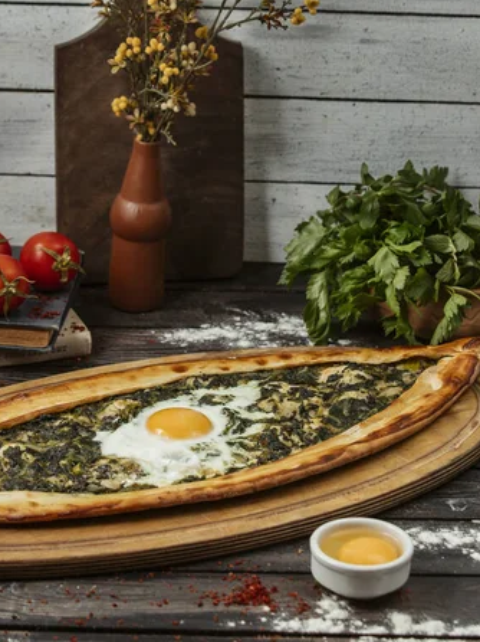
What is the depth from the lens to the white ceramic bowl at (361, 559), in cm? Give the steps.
Opposite edges: (309, 554), (413, 554)
True span across the line of sight ≈ 13.8 cm
Apparent span = 413 - 309 = 104 px
Focal length ≈ 1170 px
Distance from the camera = focal length × true span / apparent span = 1170 × 13.8 / 104 = 155.2 cm
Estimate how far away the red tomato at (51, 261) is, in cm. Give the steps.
Opposite edges: (20, 261), (82, 261)
True span across the line of sight ≈ 12.5 cm
Apparent span = 82 - 20 = 62 px
Distance from the camera = focal length × true span / apparent span = 1170 × 12.5 / 62 = 235.9 cm
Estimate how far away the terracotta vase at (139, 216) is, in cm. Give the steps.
Opposite edges: (141, 140), (136, 313)
True span across the line of sight ≈ 36.6 cm
Apparent span = √((141 - 136)² + (313 - 140)²) = 173 px
Distance from the camera = focal length × true span / apparent span = 1170 × 36.6 / 173 = 247.5 cm
